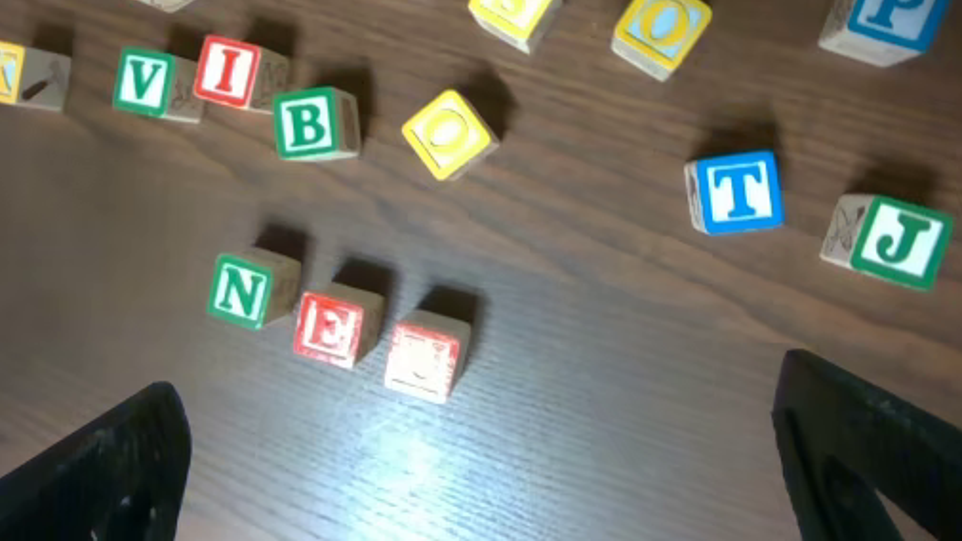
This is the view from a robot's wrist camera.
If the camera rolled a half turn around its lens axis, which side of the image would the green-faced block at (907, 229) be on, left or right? left
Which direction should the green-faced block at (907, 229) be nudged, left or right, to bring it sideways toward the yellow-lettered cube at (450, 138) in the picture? left
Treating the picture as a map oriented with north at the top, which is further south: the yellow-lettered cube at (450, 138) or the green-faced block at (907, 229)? the green-faced block
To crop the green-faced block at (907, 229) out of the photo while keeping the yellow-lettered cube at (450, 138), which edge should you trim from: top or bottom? bottom
